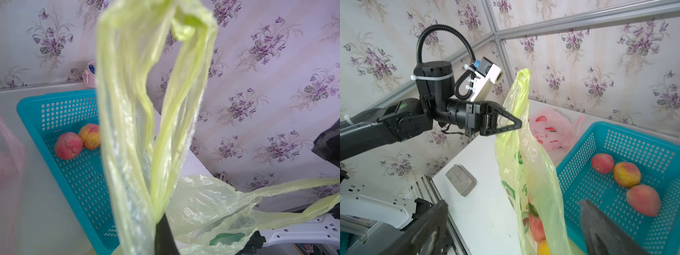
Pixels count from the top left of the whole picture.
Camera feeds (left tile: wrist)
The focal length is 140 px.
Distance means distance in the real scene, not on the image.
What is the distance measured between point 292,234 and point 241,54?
579 millimetres

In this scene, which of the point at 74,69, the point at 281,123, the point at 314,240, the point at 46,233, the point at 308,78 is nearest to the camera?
the point at 46,233

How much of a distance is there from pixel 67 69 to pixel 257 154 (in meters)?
0.881

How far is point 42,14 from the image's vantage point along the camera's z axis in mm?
331

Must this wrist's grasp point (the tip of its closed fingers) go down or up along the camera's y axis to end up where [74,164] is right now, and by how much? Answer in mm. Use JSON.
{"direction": "down", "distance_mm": 44}

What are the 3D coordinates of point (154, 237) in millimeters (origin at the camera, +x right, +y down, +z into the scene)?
(-8, 49, 68)

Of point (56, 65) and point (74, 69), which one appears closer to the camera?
point (56, 65)

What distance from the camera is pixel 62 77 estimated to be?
496 mm

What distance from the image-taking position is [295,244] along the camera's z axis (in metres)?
0.431

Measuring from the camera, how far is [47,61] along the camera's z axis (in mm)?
416

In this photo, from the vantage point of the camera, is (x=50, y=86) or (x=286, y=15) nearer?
(x=50, y=86)

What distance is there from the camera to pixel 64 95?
1.100 feet

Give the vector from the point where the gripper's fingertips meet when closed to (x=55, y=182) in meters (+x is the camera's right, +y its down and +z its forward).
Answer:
(-0.259, 0.073, 0.215)

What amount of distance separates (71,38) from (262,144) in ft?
2.803

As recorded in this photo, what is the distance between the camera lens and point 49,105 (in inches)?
12.44

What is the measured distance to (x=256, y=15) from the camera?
56.5 cm

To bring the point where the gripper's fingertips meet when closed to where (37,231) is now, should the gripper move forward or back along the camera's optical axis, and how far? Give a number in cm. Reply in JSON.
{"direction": "forward", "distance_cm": 15.8}

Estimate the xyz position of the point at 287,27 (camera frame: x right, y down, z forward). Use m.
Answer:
(0.406, -0.327, 0.546)

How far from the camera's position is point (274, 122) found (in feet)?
2.146

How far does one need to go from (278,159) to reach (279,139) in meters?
0.090

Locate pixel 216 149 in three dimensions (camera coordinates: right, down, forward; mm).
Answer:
(238, 111, 793)

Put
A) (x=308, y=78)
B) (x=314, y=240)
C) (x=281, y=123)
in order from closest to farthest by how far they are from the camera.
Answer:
(x=314, y=240), (x=308, y=78), (x=281, y=123)

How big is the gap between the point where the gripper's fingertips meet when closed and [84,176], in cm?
34.7

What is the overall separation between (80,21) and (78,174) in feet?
1.434

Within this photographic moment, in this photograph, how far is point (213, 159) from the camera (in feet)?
2.675

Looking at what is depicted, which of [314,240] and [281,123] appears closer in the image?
[314,240]

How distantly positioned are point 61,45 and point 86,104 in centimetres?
20.5
